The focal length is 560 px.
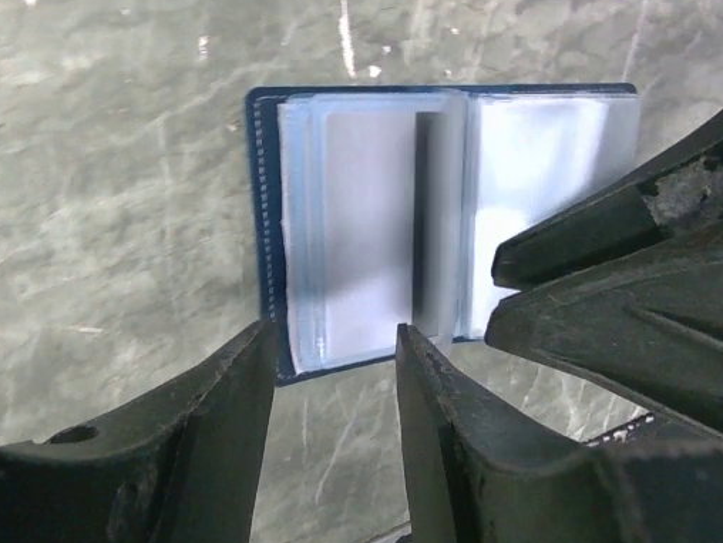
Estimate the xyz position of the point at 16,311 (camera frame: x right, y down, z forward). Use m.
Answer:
(-0.105, 0.012, 0.167)

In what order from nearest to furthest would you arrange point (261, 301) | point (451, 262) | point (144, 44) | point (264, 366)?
point (264, 366) → point (144, 44) → point (261, 301) → point (451, 262)

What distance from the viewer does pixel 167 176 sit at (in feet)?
0.576

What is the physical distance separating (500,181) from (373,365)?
89 millimetres

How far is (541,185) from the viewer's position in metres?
0.228

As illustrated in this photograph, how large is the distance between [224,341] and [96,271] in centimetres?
4.9

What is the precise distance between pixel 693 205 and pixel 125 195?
16.6 centimetres

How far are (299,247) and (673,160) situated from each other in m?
0.120

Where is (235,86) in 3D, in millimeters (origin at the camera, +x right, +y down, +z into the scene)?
(-40, -59, 178)

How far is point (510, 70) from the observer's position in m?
0.218

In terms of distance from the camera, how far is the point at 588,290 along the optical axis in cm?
13.7

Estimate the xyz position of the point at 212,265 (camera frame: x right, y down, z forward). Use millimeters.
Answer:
(-50, -2, 189)

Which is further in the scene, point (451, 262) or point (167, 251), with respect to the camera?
point (451, 262)

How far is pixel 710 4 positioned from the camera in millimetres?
253

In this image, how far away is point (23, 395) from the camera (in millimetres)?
174

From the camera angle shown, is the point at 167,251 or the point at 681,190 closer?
the point at 681,190

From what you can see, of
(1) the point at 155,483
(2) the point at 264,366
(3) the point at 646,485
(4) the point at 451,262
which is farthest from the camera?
(4) the point at 451,262

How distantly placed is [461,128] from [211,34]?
0.096 meters

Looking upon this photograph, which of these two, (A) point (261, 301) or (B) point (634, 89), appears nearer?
(A) point (261, 301)

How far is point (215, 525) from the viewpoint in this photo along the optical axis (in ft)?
0.303

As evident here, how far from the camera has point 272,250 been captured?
0.195 m

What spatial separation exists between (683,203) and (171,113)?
15.2 cm

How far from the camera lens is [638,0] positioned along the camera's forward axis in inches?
9.28
